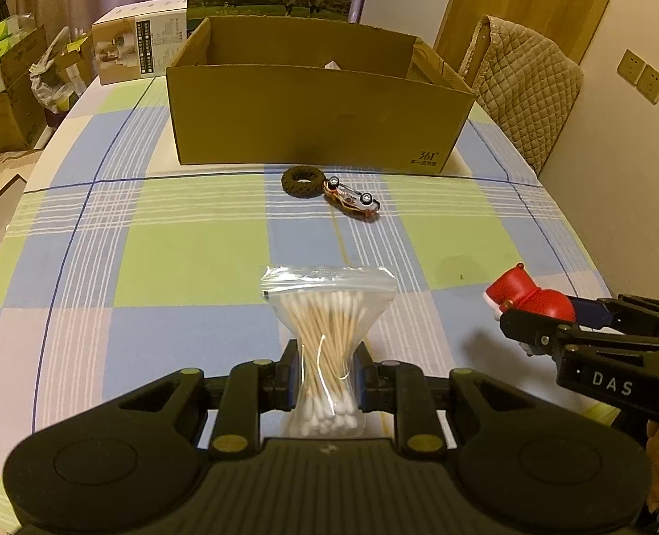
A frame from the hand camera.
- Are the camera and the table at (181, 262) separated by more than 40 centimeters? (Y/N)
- N.
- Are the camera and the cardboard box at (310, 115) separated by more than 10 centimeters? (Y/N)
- Y.
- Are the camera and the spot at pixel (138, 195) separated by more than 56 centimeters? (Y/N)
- N.
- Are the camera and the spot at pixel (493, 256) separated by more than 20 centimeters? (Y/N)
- Y.
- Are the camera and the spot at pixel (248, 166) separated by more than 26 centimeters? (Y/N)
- Y.
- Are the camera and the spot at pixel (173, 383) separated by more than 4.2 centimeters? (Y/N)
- Y.
